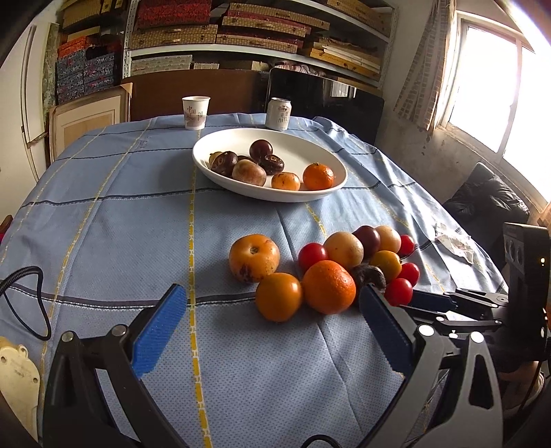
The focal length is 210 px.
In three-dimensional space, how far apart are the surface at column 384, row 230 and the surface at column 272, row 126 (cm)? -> around 44.0 cm
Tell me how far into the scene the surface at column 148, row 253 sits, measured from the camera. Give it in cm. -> around 19.0 cm
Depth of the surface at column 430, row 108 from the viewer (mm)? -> around 947 mm
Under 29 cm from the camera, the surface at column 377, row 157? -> no
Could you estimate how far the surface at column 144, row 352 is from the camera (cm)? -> around 6.0 cm
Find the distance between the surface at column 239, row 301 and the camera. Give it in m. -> around 0.172 m
